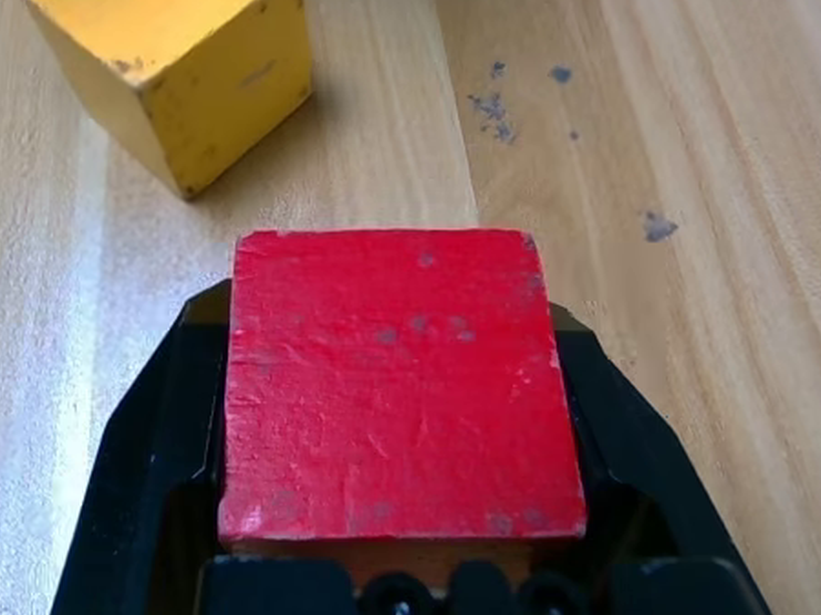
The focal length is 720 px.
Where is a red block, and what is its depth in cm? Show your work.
Location: (393, 384)
Endpoints: (227, 385), (562, 385)
Span in the image = 562 − 227 = 335 px
Actual span ≈ 4.1 cm
Distance from the camera = focal length × actual span ÷ span in the image = 720 × 4.1 ÷ 335 = 8.8 cm
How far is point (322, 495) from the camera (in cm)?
8.0
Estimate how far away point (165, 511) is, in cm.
7.7
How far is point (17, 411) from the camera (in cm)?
14.2
